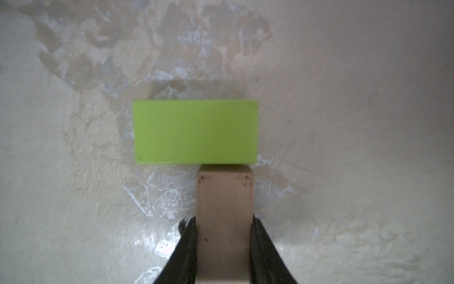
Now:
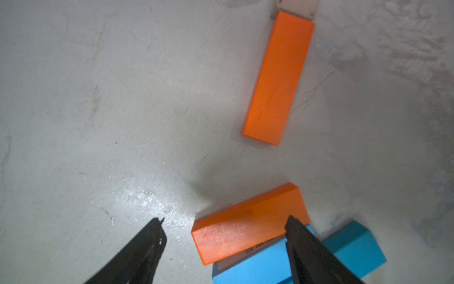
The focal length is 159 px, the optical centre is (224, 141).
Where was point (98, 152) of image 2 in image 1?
out of view
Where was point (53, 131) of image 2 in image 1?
out of view
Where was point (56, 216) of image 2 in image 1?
out of view
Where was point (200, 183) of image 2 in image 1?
out of view
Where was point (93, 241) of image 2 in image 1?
out of view
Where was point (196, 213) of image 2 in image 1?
out of view
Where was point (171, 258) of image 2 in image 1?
out of view
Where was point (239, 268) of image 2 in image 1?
out of view
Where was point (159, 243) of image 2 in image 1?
on the gripper
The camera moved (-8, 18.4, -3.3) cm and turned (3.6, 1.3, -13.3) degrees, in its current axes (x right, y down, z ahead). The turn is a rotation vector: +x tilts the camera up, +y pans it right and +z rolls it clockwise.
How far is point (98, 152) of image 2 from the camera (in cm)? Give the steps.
In image 1: out of view, so can't triangulate
Depth: about 13.2 cm
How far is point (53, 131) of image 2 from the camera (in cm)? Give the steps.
In image 1: out of view, so can't triangulate
Depth: about 13.0 cm
